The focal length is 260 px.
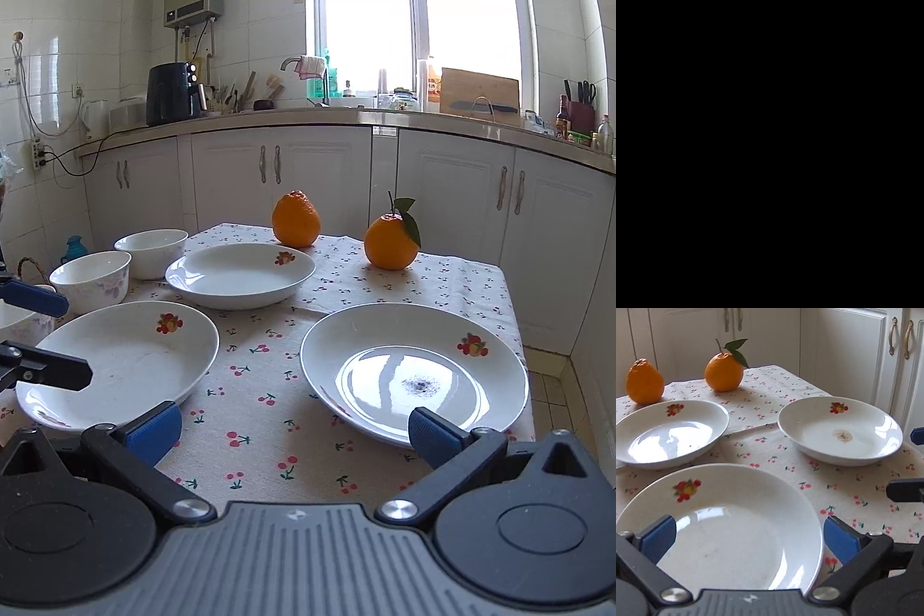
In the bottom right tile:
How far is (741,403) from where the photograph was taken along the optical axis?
1.569 feet

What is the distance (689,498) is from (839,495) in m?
0.166

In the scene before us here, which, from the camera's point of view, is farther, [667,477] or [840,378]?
[840,378]

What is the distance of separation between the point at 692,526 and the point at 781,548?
89mm

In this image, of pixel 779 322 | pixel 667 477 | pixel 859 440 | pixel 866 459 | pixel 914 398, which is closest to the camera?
pixel 667 477

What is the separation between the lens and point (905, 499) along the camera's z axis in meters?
0.173

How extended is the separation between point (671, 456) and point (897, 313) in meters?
0.859

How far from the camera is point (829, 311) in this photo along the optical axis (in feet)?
3.324

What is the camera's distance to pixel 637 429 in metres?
0.374

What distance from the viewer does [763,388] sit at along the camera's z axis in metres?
0.544

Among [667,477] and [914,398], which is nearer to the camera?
[667,477]

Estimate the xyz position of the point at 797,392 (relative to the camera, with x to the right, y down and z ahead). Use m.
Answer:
(0.058, -0.143, 0.525)

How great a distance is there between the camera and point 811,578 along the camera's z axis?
0.167 metres

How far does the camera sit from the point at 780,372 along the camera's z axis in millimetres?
634

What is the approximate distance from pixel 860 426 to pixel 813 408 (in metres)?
0.083

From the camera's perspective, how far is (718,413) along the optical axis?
1.256 feet

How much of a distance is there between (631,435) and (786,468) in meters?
0.243

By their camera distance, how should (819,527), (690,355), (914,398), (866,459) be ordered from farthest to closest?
(690,355)
(914,398)
(866,459)
(819,527)

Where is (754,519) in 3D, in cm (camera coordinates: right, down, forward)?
(-1.5, 5.6, 24.8)

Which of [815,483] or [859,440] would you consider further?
[859,440]

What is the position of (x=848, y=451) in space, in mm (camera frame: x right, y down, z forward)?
(107, -13, 340)

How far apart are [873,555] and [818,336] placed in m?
1.262

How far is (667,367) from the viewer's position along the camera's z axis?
3.442 feet
